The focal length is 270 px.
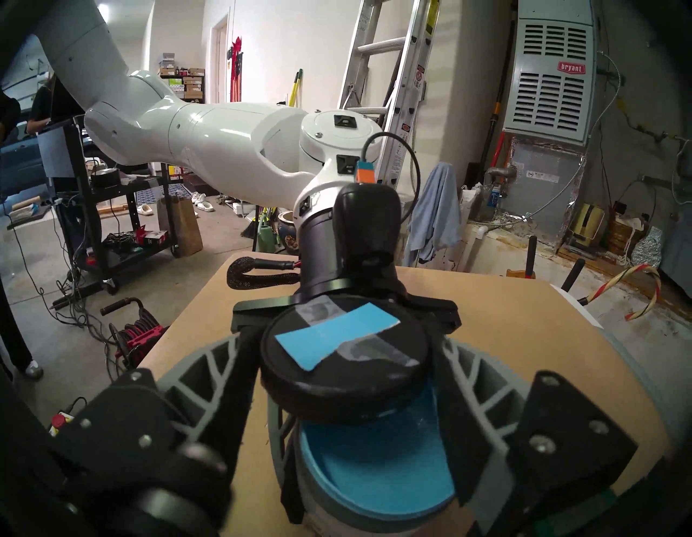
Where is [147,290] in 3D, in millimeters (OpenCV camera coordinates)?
(-1249, 179, 1557)

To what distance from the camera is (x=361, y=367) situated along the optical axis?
0.094 meters

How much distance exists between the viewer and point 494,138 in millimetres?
1465

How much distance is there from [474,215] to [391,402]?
1.474 metres

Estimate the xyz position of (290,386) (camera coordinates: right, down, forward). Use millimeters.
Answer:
(-18, 43, 88)

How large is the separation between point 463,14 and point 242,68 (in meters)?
2.785

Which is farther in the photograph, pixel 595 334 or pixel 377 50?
pixel 377 50

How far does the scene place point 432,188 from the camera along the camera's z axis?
1.074 m

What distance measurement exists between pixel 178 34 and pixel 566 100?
514.9 centimetres

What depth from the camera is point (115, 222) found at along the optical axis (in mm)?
2379

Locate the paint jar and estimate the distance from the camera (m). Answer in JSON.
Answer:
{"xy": [379, 484], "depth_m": 0.078}

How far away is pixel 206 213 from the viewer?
9.703ft

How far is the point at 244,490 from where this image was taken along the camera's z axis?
12.5 cm

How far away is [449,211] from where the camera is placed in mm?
1089

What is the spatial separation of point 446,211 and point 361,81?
2.720 ft

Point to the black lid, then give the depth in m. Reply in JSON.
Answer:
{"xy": [345, 351], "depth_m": 0.101}

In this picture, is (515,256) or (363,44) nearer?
(515,256)

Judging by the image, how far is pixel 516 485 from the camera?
1.67 inches
